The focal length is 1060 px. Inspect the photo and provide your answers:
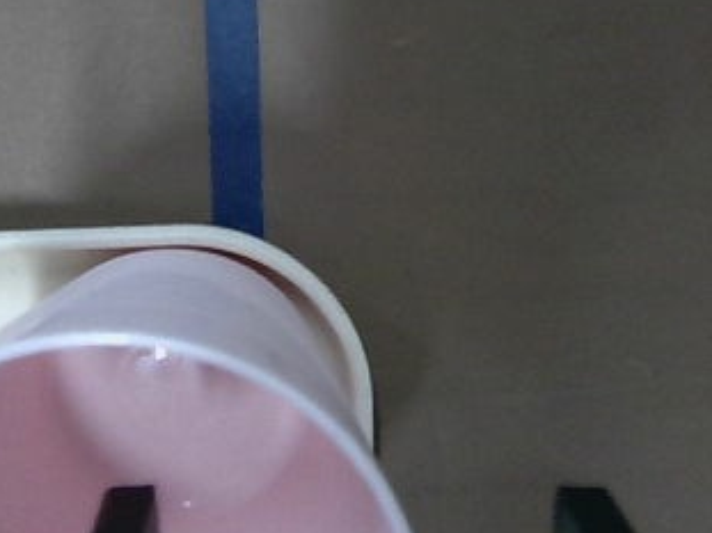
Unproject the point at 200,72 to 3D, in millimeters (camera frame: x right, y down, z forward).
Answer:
(-30, -37, 198)

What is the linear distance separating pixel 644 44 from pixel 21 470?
0.140m

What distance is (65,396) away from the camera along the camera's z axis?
8.30 inches

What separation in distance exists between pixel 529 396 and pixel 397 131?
0.200 feet

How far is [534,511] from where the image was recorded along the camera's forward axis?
228 millimetres

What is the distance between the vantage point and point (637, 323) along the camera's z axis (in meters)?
0.219

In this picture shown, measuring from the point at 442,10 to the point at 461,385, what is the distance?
0.075 metres

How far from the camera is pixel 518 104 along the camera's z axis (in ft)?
0.672

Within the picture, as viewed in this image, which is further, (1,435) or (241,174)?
(241,174)

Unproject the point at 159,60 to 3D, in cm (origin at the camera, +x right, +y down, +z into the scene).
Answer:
(-3.7, -3.9, 19.7)

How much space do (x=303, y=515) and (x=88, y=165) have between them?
0.077 meters

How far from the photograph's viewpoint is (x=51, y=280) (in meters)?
0.205

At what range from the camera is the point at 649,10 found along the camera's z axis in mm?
202

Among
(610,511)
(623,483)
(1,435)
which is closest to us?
(610,511)

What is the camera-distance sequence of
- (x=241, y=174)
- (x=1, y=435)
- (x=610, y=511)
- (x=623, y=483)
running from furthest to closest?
(x=623, y=483) > (x=241, y=174) > (x=1, y=435) > (x=610, y=511)

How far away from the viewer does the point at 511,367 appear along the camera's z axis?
0.219 metres

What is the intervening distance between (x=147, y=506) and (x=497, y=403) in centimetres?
9.3

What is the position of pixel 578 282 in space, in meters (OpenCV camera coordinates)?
(0.044, 0.003, 0.215)

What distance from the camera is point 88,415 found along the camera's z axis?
213mm

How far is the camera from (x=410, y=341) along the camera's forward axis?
216mm

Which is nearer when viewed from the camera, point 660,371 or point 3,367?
point 3,367

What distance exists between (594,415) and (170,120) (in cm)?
10.4
